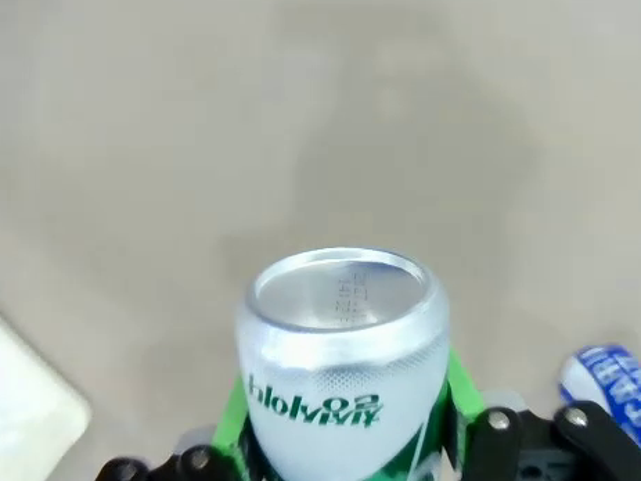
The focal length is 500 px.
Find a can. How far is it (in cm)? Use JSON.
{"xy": [345, 337], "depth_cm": 9.6}
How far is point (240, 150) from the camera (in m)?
0.252
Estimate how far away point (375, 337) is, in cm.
9.7
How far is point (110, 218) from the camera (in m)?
0.262
